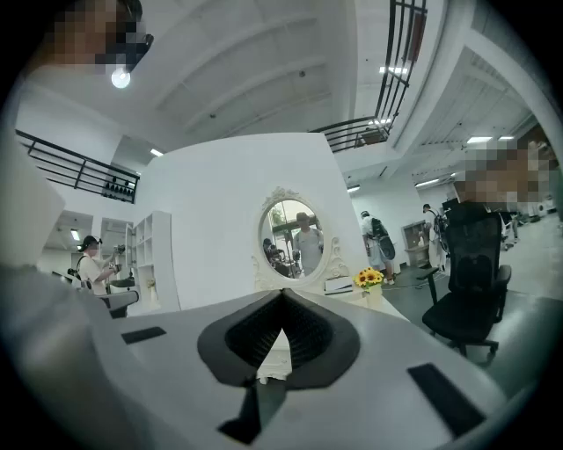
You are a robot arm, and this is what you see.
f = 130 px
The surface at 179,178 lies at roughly 1.5 m from the camera.
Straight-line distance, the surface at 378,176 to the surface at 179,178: 4.6 m.
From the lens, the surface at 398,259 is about 2.8 m away.
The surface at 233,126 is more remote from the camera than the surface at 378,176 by 0.7 m.
